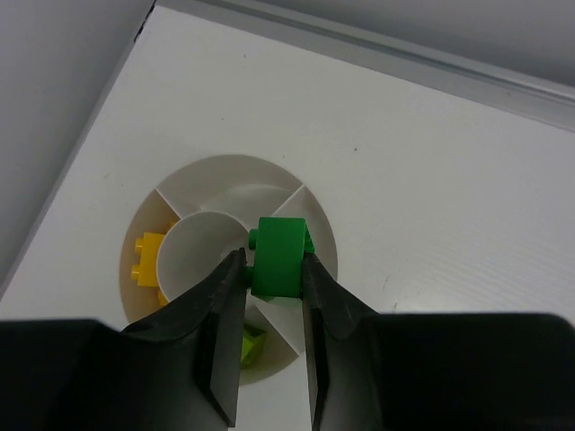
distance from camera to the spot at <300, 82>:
33.9 centimetres
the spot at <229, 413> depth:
9.8 centimetres
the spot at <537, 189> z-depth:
28.3 centimetres
